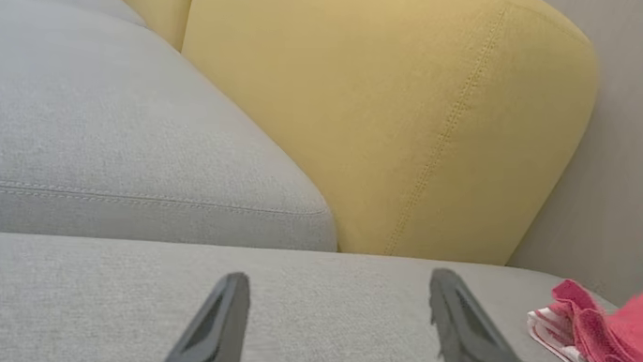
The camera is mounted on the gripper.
- How far does the spot at pixel (x=449, y=33) lie from the point of view of this shot? In inches, please. Round it.
- about 23 inches
- Is it the case that the spot at pixel (x=18, y=7) is closer to the camera than the spot at pixel (x=268, y=168)?
- nope
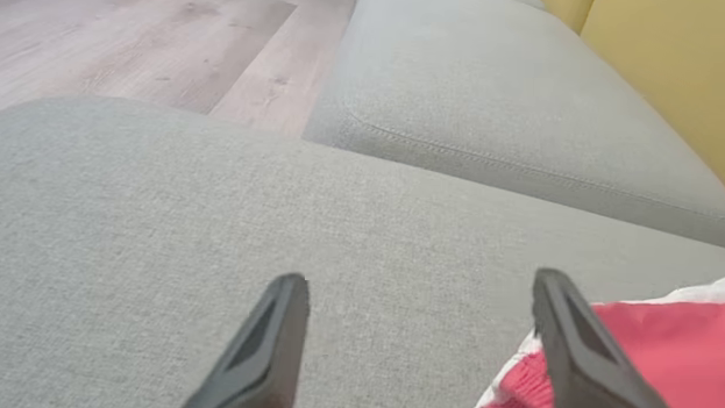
- How far does the spot at pixel (x=438, y=35) lie from the point of view of this shot? In inches, please. Round it.
- about 36 inches
- Is it the case that the spot at pixel (x=509, y=213) is closer to the camera than the spot at pixel (x=413, y=401)?
- nope
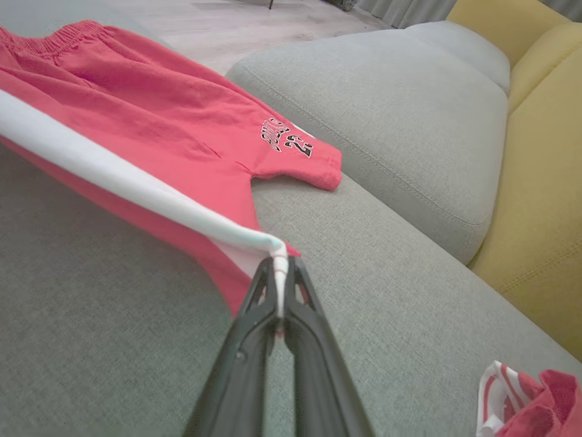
- How far does the back cushion @ (x=404, y=110) lie from the point of view of this shot? In inches, please. Round it.
- about 23 inches
- Is it the case that the spot at pixel (x=6, y=63) is closer to the camera than the spot at pixel (x=564, y=391)?
- nope
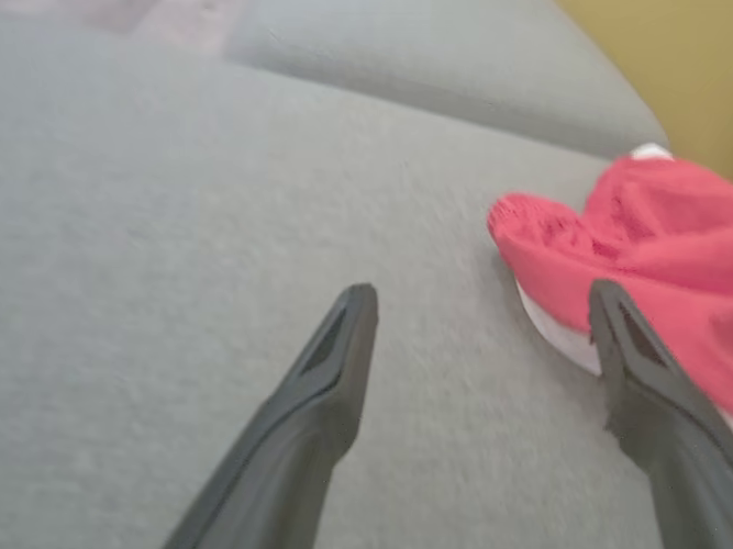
- How far does the spot at pixel (x=53, y=238) lie from the point of view of this shot? In inches, please. Round it.
- about 9 inches
- Is it the case that the spot at pixel (x=448, y=284) is closer to the camera than the spot at pixel (x=685, y=469)?
- nope
